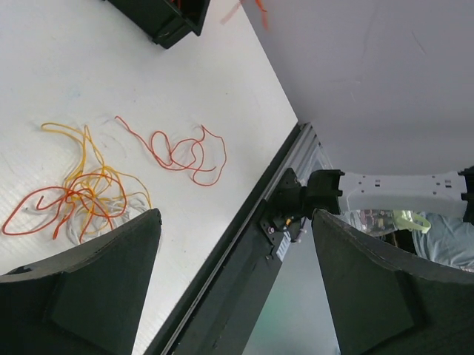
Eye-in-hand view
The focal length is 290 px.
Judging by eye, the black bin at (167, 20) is 41.7 centimetres from the camera.
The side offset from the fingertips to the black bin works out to 10.3 centimetres left.
